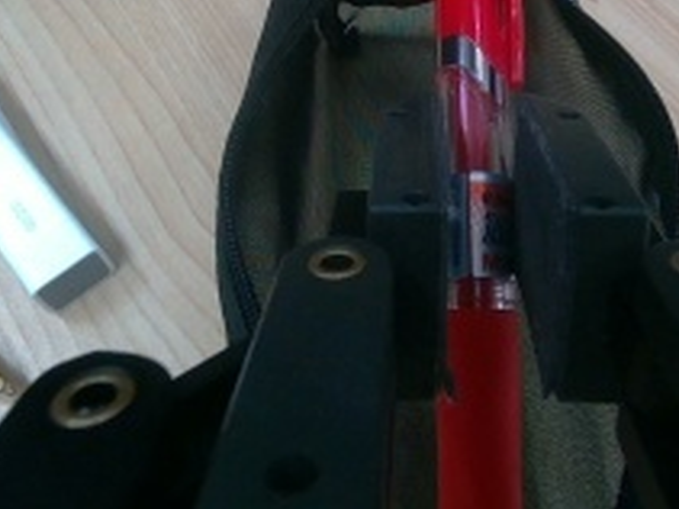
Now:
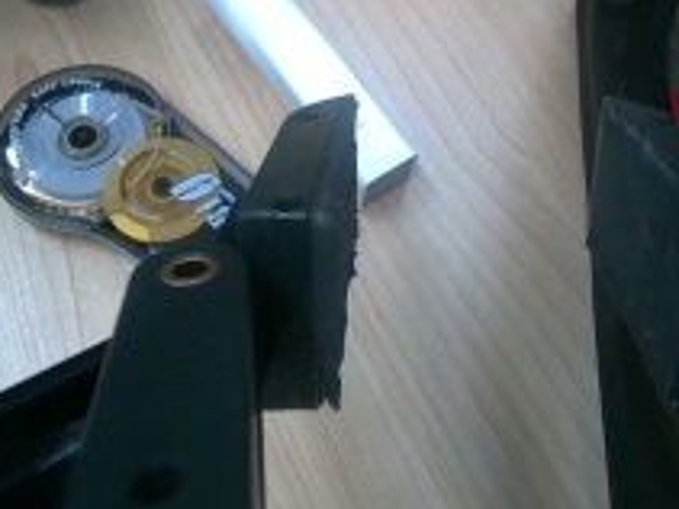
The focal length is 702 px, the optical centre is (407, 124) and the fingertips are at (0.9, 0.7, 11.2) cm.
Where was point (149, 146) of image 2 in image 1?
out of view
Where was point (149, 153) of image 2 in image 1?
out of view
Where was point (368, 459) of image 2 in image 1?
out of view
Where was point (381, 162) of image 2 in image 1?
[54, 265]
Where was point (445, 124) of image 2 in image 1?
[164, 199]
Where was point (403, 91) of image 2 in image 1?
[122, 169]
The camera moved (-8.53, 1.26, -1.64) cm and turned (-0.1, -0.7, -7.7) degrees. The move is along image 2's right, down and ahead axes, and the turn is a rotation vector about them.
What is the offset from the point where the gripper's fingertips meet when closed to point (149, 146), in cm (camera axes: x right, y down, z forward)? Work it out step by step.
Match in image 1: out of view, so can't triangulate
Depth by eye ≈ 19.4 cm
Right of the camera = (x - centre x) · depth / focal length = (149 - 407) · 19.4 / 702 = -7.1 cm
Down from the camera = (y - centre y) · depth / focal length = (146 - 124) · 19.4 / 702 = 0.6 cm
From the fingertips = (right, down, depth) - fingertips = (-7.1, 0.6, 19.4) - (0.9, 0.7, 11.2) = (-8.0, -0.1, 8.2) cm
Between the fingers? no
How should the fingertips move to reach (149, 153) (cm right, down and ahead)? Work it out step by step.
Match in image 1: out of view, so can't triangulate
Depth by eye ≈ 19.4 cm
Right of the camera = (x - centre x) · depth / focal length = (149 - 407) · 19.4 / 702 = -7.1 cm
Down from the camera = (y - centre y) · depth / focal length = (153 - 124) · 19.4 / 702 = 0.8 cm
From the fingertips = (right, down, depth) - fingertips = (-7.1, 0.8, 19.4) - (0.9, 0.7, 11.2) = (-8.0, 0.1, 8.2) cm
Between the fingers? no
